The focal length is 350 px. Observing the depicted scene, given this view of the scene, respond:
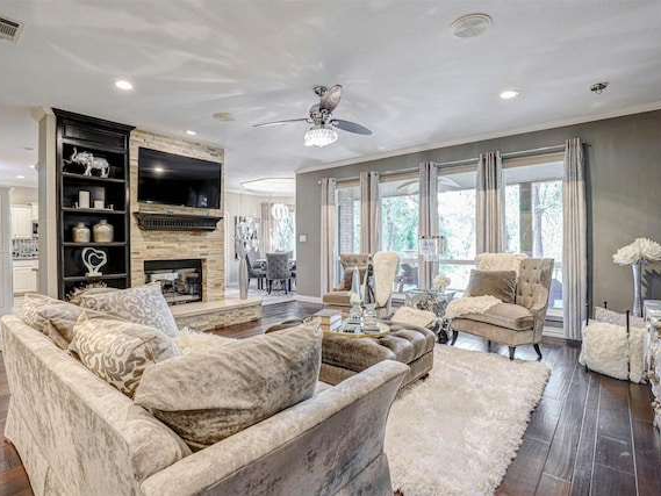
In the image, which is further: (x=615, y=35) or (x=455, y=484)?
(x=615, y=35)

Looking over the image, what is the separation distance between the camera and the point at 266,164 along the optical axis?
6.59 meters

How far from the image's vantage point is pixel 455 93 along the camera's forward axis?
11.7ft

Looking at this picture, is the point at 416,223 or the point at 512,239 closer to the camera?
the point at 512,239

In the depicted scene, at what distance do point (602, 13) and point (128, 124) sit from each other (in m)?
4.79

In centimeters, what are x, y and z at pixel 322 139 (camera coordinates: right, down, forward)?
(-8, -99, 324)

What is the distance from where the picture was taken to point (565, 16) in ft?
7.80

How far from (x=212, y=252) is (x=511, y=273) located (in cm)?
413

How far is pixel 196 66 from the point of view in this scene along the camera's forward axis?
296 centimetres

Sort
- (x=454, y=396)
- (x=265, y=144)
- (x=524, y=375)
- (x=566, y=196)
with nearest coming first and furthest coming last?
(x=454, y=396) < (x=524, y=375) < (x=566, y=196) < (x=265, y=144)

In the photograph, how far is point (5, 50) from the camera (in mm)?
2631

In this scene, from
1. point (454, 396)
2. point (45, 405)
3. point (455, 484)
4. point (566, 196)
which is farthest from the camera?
point (566, 196)

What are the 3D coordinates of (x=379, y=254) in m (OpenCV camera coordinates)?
(0.65, 0.09, 4.71)

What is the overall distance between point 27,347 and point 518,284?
13.4ft

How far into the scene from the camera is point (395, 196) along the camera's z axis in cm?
621

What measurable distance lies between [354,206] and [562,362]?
4.14 m

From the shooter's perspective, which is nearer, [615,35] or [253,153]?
[615,35]

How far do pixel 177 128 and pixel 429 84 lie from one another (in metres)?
3.18

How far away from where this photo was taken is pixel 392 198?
246 inches

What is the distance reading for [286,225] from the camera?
406 inches

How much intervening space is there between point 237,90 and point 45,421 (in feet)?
9.98

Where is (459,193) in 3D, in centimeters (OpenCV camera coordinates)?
(200, -85, 554)

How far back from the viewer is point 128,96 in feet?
11.7
